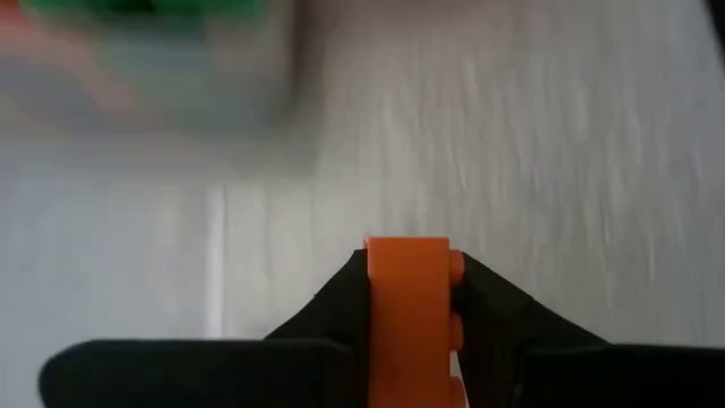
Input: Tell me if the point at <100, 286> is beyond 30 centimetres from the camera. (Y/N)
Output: N
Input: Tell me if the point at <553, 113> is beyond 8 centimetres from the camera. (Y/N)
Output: Y
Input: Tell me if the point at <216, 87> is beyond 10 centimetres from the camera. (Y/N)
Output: Y
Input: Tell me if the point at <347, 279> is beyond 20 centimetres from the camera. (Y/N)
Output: N
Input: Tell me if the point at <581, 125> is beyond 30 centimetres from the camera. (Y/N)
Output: N
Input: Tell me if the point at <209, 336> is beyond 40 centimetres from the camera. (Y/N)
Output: N
